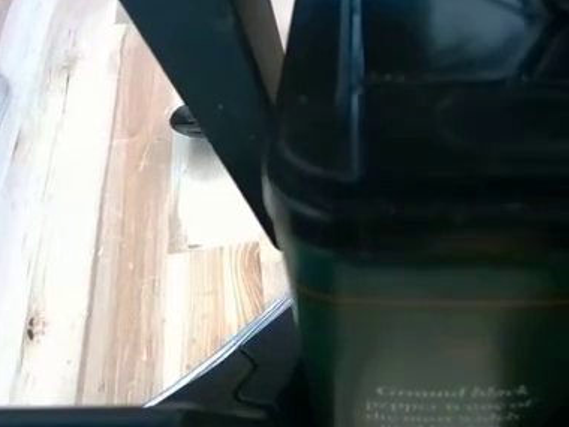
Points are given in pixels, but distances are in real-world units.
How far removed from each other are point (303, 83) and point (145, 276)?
207 mm

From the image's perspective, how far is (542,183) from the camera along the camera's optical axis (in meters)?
0.036

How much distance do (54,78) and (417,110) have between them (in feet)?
1.099

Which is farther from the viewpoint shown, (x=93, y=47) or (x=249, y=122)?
(x=93, y=47)

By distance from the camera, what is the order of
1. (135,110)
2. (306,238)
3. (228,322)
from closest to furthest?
(306,238), (228,322), (135,110)

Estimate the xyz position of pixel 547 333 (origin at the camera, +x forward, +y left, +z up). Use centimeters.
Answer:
(4.3, -2.5, -1.2)

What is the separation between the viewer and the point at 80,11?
37.1cm

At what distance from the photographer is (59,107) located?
31.3 centimetres

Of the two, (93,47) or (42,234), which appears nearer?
(42,234)

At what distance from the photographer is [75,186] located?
0.274 meters

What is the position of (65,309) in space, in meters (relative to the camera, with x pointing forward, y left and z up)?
(0.232, 0.097, -0.043)

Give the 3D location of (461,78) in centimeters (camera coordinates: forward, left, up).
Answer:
(4.3, -1.6, 1.2)

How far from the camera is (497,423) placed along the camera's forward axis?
0.195 ft

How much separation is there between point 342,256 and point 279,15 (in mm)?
340

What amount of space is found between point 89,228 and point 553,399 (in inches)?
9.48

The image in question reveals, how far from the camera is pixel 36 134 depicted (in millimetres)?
301

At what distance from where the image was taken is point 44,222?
26.3 cm

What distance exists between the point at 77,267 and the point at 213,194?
0.072m

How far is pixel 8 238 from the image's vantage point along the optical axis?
25.9 centimetres

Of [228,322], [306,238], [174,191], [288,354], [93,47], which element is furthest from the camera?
[93,47]

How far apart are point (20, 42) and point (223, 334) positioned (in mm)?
263

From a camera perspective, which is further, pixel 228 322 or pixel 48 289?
pixel 48 289

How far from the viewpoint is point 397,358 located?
0.162 ft
